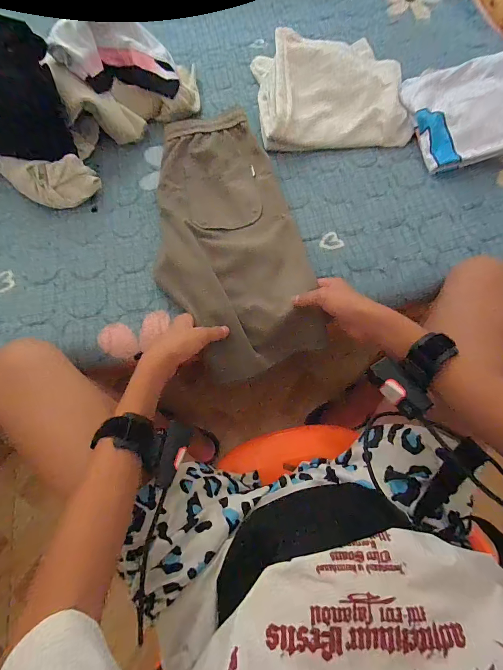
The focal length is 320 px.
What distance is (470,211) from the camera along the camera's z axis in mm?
571

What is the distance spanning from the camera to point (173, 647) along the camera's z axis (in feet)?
1.08

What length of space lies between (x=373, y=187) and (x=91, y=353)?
0.57 meters

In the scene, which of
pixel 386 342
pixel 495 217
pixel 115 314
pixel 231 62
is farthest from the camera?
pixel 231 62

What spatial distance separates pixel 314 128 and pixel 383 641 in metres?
0.72

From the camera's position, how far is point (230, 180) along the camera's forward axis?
0.58 metres

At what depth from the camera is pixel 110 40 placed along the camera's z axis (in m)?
0.58

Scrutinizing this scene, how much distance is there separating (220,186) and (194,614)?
1.976ft

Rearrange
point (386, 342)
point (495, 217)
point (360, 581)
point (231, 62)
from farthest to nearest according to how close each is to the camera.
point (231, 62), point (495, 217), point (386, 342), point (360, 581)

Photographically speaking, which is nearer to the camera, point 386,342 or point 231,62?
point 386,342

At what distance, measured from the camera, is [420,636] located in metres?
0.25

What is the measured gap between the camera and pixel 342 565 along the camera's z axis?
26.9 centimetres

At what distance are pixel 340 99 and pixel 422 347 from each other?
1.792ft

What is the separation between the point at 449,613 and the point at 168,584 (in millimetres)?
269

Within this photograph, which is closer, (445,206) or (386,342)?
(386,342)

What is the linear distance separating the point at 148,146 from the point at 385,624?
775 mm

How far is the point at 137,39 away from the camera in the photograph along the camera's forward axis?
0.60 m

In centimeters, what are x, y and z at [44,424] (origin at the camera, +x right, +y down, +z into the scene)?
(-24.7, 10.7, 38.6)

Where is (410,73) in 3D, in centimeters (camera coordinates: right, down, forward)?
(35.2, -58.0, 71.8)

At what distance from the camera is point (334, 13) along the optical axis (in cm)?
82.0

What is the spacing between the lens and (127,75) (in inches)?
24.10

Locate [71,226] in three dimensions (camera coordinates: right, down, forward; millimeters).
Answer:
(-320, -193, 574)

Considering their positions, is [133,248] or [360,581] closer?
[360,581]
